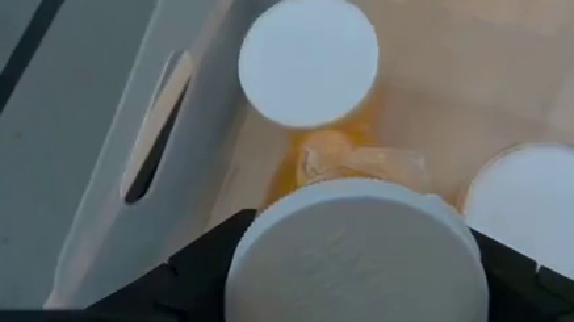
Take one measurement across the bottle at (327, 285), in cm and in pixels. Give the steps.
Actual size: about 4.2 cm
Endpoints: (225, 285), (487, 285)
Size in the image = 487 - 225 = 262 px
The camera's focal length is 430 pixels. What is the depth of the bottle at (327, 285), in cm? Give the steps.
Depth = focal length * actual size / size in the image = 430 * 4.2 / 262 = 6.9 cm
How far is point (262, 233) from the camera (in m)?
0.068
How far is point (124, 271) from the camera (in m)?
0.161
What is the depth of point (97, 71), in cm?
121.4
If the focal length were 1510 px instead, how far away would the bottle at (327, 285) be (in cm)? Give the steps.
Depth = focal length * actual size / size in the image = 1510 * 4.2 / 262 = 24.2 cm
